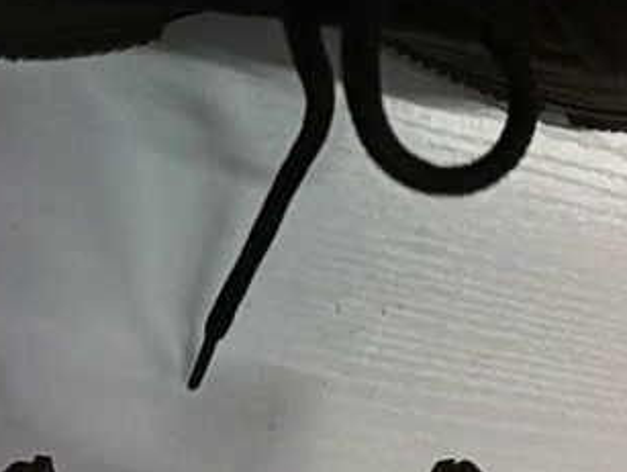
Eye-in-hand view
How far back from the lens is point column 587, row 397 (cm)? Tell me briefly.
Along the camera's viewing axis, point column 587, row 397 is 15.8 cm out.

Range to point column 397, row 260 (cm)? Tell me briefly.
From the lens, point column 397, row 260 is about 14.7 cm away.

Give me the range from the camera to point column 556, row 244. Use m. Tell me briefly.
The depth of point column 556, row 244 is 0.151 m.

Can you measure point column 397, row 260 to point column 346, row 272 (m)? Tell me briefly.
The 3D distance between point column 397, row 260 and point column 346, row 272 comes to 0.011 m.

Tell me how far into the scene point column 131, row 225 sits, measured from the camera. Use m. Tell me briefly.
Point column 131, row 225 lies at roughly 0.139 m from the camera.

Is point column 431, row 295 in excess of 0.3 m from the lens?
no

